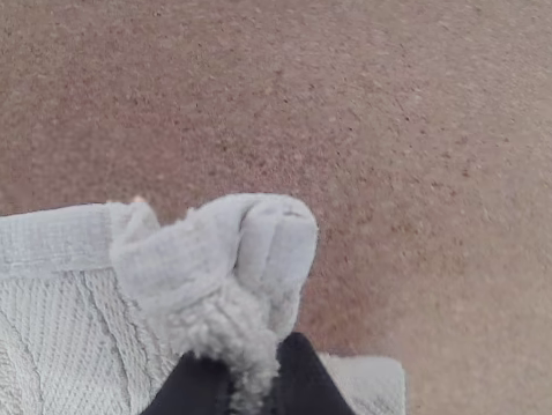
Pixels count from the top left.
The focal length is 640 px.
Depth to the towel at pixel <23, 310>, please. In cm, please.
Close to 14.6 cm.
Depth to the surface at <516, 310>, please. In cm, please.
Close to 18.7 cm.
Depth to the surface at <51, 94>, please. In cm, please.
Close to 17.7 cm.
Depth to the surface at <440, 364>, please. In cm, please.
Close to 18.4 cm.
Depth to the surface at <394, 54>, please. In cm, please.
Close to 18.7 cm.
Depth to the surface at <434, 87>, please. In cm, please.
Close to 18.8 cm.
